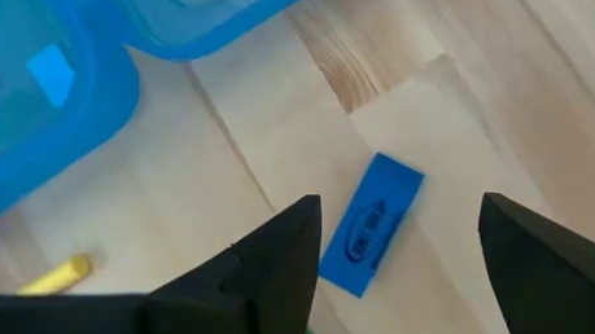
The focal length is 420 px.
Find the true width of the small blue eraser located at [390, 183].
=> The small blue eraser located at [390, 183]: about 18 mm.
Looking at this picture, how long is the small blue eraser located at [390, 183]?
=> I make the small blue eraser located at [390, 183] about 51 mm.
